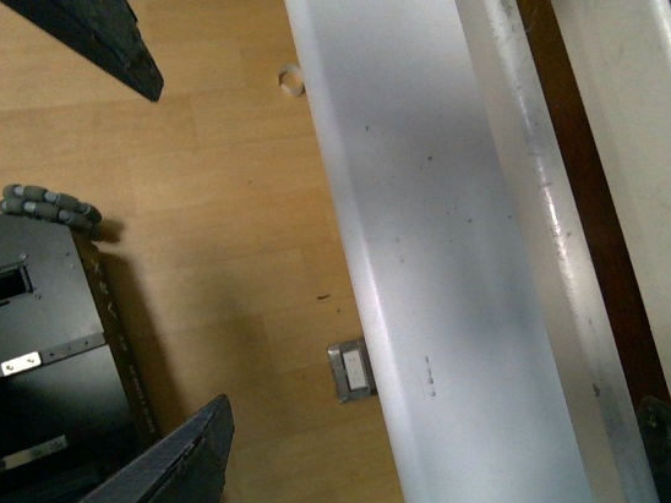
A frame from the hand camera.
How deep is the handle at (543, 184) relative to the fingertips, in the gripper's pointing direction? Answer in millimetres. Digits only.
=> 23
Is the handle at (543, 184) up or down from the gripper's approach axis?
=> up
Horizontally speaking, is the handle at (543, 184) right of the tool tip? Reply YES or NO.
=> YES.
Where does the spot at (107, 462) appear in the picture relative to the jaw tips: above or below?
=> Below.
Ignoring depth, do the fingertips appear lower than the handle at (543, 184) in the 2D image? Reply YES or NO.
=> YES.
